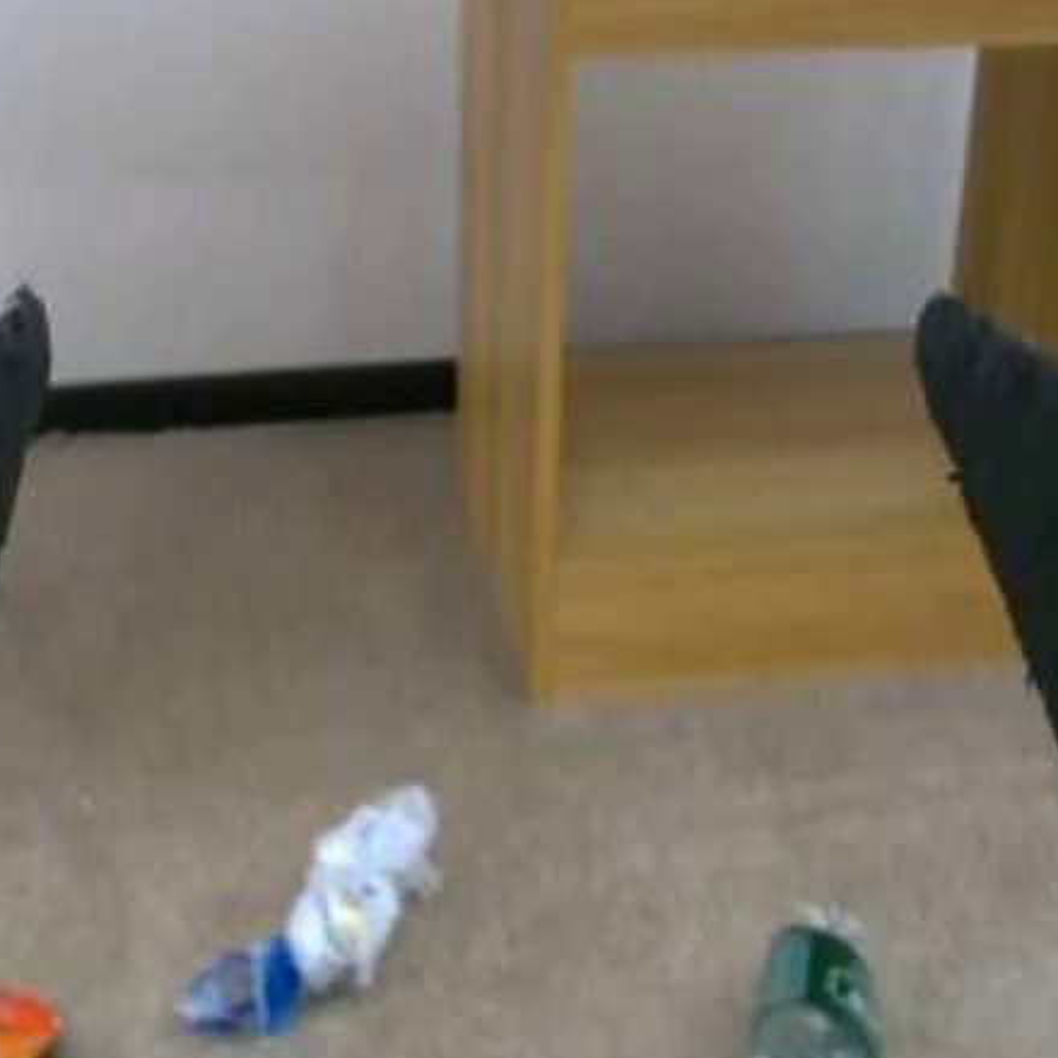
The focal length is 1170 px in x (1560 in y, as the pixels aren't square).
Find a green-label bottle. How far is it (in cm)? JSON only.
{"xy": [818, 1015], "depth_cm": 60.8}
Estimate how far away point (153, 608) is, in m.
1.027
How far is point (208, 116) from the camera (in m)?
1.247
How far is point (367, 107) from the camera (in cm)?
126.3
